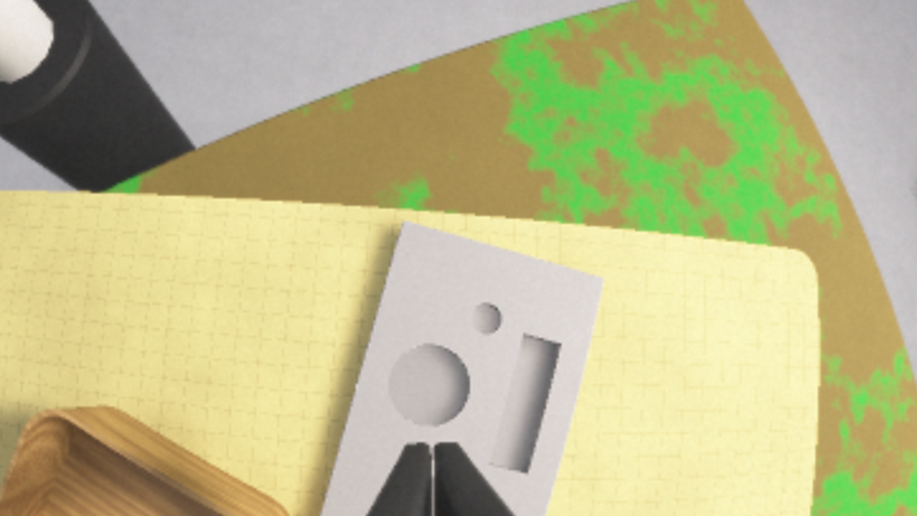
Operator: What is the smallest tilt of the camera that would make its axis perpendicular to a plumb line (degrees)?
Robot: 76 degrees
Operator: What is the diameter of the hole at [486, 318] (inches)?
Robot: 0.5 inches
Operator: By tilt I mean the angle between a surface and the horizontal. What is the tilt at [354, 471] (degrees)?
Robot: 0 degrees
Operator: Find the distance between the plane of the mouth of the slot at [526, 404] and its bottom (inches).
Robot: 0.3 inches
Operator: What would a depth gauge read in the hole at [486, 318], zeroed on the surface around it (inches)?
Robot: 0.2 inches
